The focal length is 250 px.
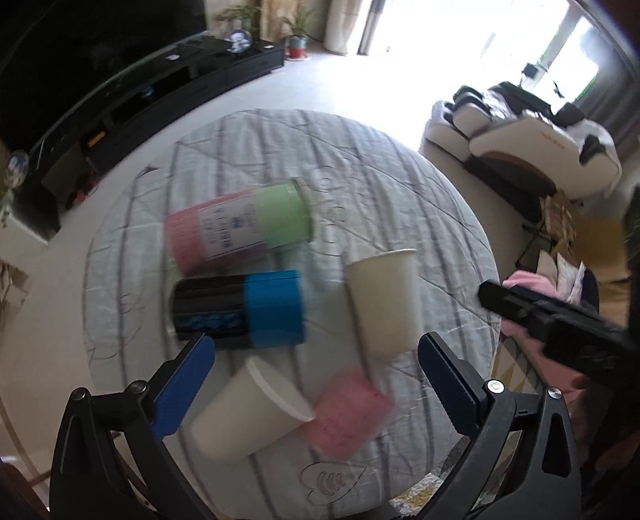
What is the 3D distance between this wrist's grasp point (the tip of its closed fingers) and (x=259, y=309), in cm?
6.1

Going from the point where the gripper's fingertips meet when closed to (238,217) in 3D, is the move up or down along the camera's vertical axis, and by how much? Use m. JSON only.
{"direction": "up", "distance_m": 0.072}

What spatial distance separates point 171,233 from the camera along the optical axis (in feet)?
0.600

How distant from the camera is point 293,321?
0.182 m

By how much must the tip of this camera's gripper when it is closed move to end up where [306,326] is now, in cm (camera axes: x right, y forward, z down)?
(-0.7, 10.3, 2.6)

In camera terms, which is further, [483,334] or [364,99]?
[364,99]

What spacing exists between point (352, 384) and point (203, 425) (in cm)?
12.8

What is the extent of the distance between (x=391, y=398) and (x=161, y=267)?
0.915 ft

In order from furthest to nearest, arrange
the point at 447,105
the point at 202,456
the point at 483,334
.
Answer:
the point at 447,105 > the point at 483,334 > the point at 202,456

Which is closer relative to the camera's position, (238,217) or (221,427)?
(221,427)

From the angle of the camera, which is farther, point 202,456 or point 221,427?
point 202,456

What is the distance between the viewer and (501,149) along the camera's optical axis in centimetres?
104.5

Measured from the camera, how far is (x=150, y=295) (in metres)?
0.219

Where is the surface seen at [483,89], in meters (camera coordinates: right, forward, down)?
(1.329, 1.216, -1.366)

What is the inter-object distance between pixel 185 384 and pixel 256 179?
25.4 centimetres

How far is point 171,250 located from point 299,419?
0.547ft

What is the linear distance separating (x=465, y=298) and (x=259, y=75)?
76.62 inches

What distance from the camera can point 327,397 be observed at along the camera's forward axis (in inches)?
7.27

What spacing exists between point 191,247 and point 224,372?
0.120 meters

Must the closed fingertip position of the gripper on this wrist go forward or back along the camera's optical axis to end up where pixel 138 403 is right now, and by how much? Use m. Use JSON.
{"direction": "back", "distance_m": 0.077}

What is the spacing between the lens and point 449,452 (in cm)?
19.9

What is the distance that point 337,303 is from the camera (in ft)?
0.805

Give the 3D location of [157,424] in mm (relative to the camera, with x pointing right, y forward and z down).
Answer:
(-50, 54, 51)

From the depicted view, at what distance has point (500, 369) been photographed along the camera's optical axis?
561 millimetres

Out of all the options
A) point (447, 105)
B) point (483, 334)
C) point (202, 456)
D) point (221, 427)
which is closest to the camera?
point (221, 427)

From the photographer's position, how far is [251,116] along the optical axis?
0.321m

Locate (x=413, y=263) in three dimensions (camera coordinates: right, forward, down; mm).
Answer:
(90, 212, 0)
